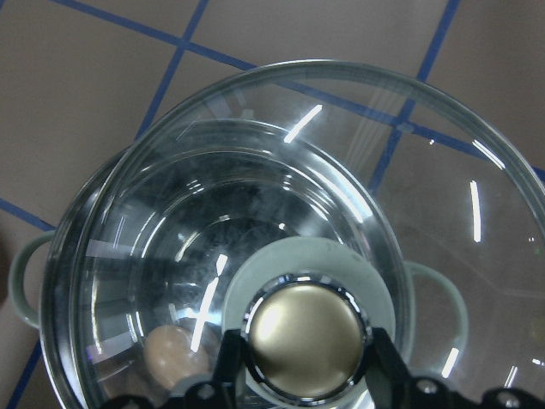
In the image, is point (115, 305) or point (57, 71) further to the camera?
point (57, 71)

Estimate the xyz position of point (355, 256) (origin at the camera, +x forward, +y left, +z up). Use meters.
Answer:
(0.170, -0.036, -0.022)

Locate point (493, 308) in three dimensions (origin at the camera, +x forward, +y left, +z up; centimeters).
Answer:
(34.9, -19.5, -9.2)

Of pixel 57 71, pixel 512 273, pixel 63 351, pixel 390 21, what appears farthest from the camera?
pixel 57 71

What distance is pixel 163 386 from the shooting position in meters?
0.228

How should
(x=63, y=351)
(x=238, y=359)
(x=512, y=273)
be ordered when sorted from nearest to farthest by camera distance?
(x=238, y=359)
(x=63, y=351)
(x=512, y=273)

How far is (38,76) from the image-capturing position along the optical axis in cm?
44.9

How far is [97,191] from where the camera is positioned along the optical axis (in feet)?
0.718

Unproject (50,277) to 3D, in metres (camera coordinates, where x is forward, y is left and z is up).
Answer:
(0.212, 0.118, -0.039)

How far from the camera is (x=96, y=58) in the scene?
0.441 metres

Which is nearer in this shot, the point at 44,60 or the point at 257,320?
the point at 257,320

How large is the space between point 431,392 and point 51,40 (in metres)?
0.513

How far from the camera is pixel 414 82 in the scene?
0.210 meters

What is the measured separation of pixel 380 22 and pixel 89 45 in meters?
0.318

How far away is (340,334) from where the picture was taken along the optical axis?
0.143 metres

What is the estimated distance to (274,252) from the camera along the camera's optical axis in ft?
0.560

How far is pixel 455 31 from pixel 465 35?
0.035 ft

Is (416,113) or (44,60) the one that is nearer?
(416,113)

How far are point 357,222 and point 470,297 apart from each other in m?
0.186

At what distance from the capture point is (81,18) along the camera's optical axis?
1.482ft

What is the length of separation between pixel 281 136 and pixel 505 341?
278mm

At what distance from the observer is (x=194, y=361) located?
0.778 ft

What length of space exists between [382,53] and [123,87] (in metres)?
0.276
